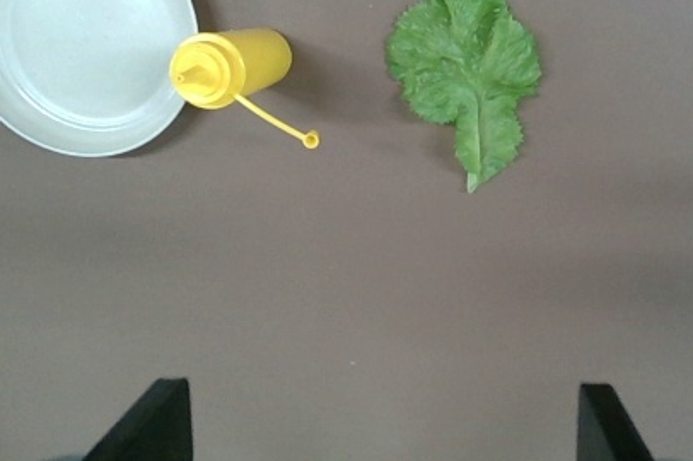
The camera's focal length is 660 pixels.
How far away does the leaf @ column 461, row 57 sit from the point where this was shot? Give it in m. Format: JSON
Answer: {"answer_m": 0.526}
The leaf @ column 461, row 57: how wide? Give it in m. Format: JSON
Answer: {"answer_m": 0.108}
